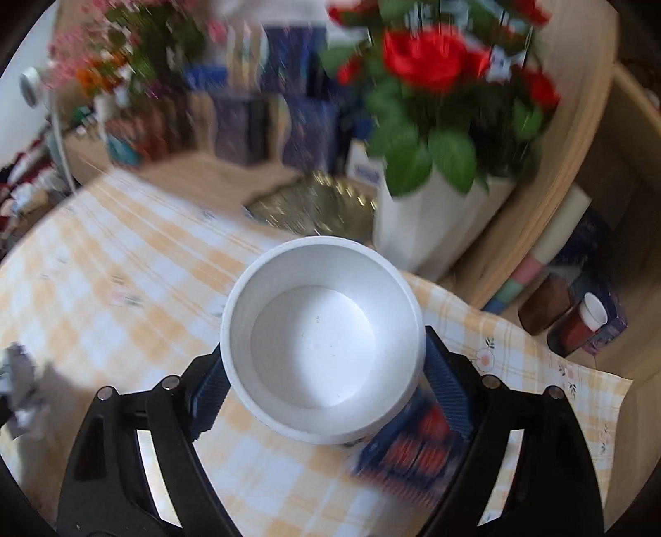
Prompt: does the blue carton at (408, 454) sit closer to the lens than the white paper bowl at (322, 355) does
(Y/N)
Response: N

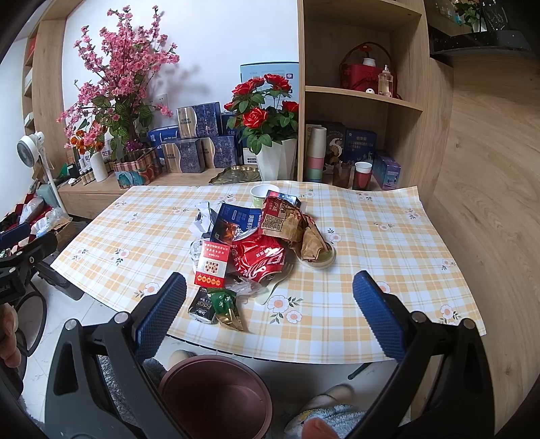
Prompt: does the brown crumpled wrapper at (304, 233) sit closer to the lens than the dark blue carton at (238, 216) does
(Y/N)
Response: Y

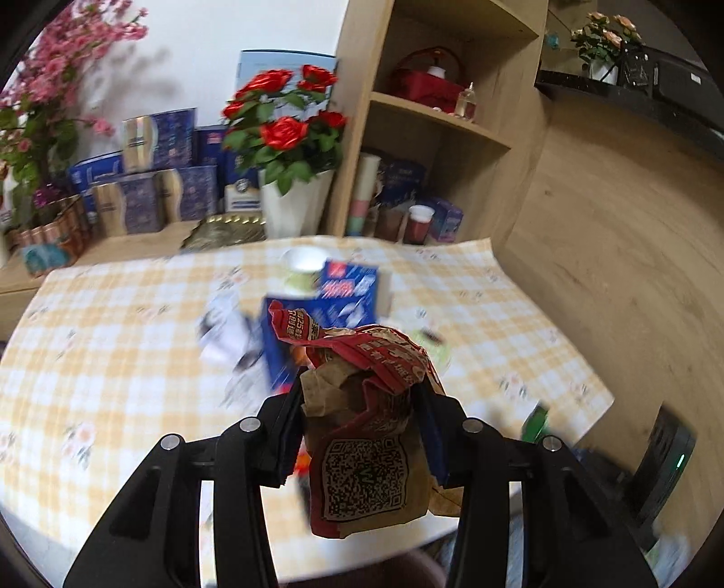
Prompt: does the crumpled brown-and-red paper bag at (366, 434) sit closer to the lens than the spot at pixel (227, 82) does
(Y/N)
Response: Y

